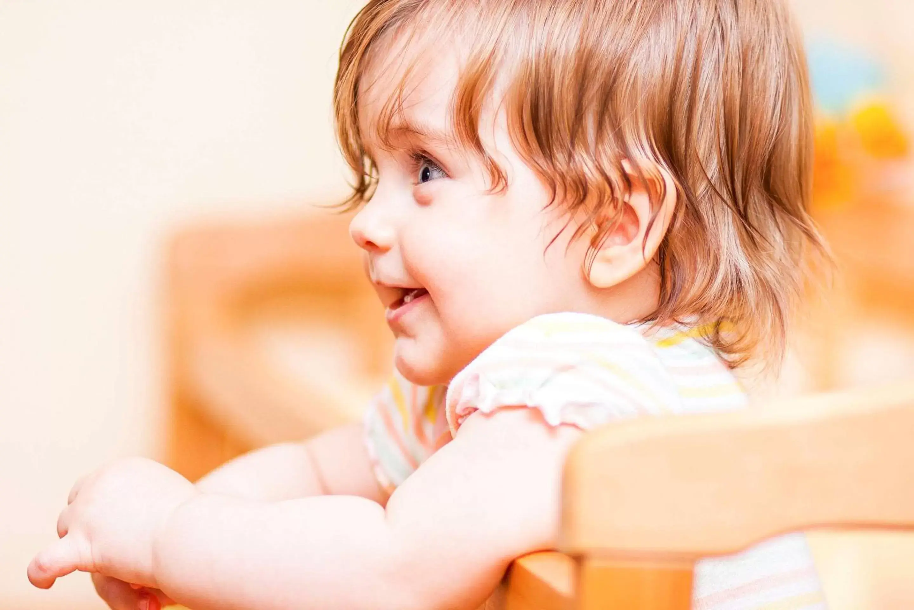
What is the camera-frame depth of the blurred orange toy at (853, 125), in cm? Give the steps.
Opposite edges: (821, 40), (827, 211)
Actual span across the view ≈ 11.9 cm
Span in the image = √((827 - 821)² + (211 - 40)²) = 171 px
Focal length ≈ 2500 px
Distance from the camera = focal length · actual span / span in the image = 2500 · 11.9 / 171 = 174.0 cm
